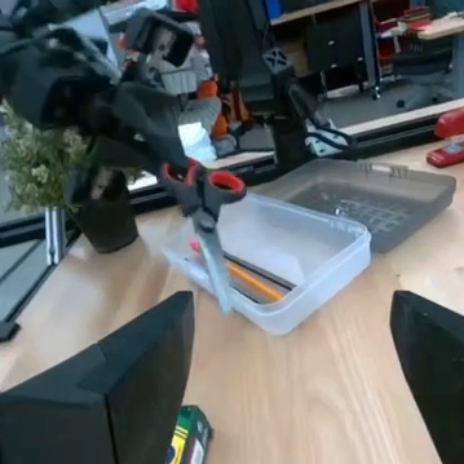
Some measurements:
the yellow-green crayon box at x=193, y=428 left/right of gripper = left
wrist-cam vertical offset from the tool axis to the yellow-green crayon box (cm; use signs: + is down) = 15
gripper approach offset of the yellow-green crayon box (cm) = 10
